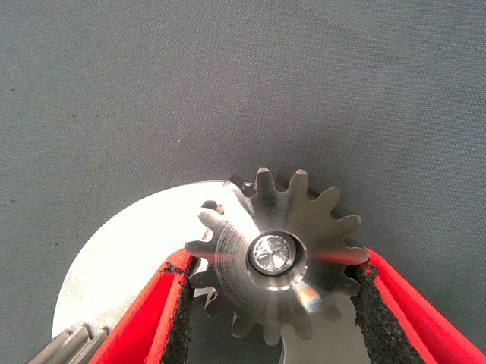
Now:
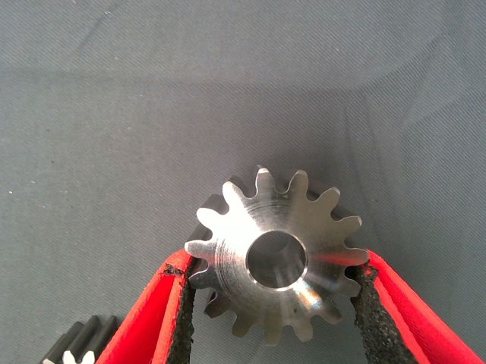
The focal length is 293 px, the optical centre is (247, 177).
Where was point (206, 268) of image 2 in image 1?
moved
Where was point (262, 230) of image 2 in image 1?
moved
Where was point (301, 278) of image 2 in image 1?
moved
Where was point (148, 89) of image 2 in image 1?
out of view
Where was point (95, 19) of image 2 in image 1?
out of view
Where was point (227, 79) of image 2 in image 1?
out of view
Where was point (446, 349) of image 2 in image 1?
on the gripper
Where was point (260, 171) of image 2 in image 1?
moved
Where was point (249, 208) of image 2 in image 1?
moved
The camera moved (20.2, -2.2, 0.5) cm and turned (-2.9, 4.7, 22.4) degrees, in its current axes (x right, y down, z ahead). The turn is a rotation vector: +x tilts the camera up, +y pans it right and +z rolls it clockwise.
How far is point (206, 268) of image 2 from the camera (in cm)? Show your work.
Same point in image 1: it moved, so can't triangulate
Depth ~ 7.7 cm
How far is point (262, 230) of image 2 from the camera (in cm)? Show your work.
Same point in image 1: it moved, so can't triangulate
Depth ~ 7.5 cm
